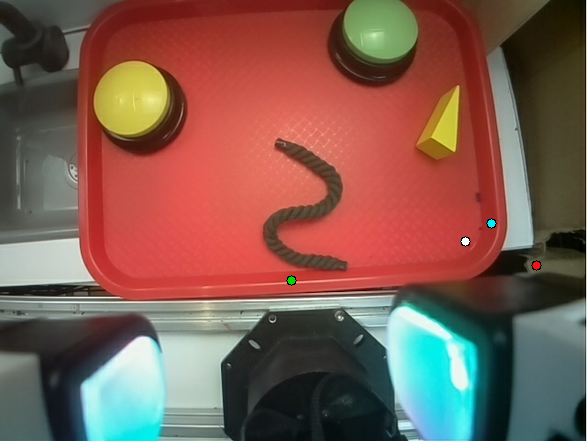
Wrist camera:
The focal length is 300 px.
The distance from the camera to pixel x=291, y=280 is 11 inches.
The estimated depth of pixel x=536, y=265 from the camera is 12 inches.
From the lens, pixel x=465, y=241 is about 12 inches away.
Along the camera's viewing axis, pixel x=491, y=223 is 11 inches out.
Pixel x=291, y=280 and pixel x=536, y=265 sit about 10 inches from each other.
